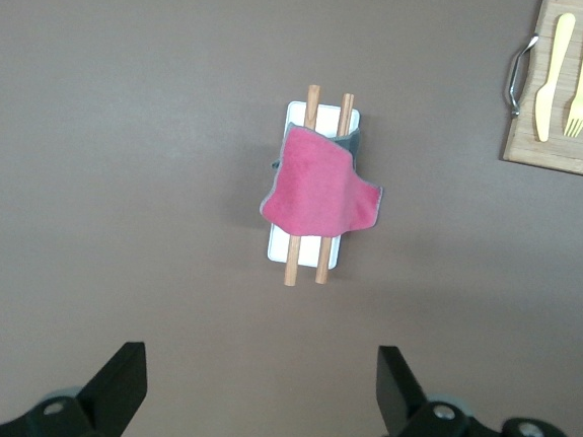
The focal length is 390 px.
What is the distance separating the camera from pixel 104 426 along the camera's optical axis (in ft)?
0.392

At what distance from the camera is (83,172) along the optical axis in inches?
23.74

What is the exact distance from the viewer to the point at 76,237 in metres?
0.614

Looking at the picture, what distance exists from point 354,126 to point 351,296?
259 millimetres

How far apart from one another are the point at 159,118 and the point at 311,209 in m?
0.287

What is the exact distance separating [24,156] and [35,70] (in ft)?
0.435

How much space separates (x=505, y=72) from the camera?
0.571 meters

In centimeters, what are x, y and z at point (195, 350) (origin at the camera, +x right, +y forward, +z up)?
(-15.5, 62.8, -21.2)

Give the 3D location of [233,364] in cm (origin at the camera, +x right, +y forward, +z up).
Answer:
(-9.3, 62.8, -23.5)

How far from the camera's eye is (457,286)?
23.84 inches

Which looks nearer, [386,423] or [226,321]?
[386,423]

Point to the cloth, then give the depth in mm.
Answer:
[316,186], 475 mm

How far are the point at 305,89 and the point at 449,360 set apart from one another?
47.4 centimetres

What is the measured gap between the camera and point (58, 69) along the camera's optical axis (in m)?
0.588

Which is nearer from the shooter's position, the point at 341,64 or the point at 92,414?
the point at 92,414

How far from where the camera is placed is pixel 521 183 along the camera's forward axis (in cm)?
58.7

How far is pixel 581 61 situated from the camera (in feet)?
1.816

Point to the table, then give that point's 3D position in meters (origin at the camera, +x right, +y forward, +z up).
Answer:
[261, 351], at (-0.049, 0.625, -0.212)

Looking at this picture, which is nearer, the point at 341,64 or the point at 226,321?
the point at 341,64
